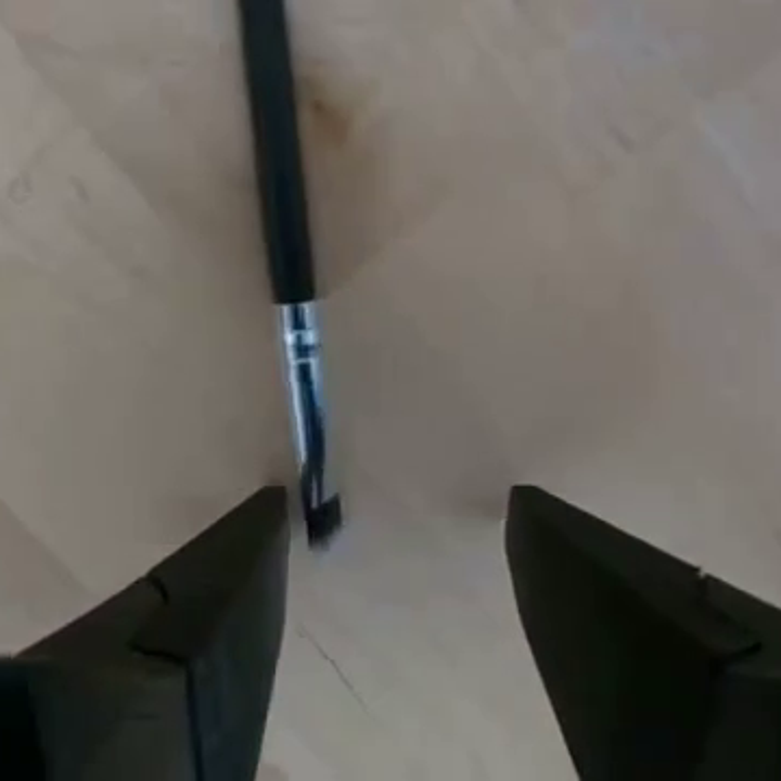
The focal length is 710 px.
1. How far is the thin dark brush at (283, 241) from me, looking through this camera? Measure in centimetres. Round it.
Close to 10cm.
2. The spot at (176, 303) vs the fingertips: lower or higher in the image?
The spot at (176, 303) is higher in the image.
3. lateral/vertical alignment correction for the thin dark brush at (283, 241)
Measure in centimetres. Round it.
Correction is 2cm left and 4cm up.
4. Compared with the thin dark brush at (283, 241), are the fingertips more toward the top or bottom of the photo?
The fingertips are nearer the bottom of the photo than the thin dark brush at (283, 241).
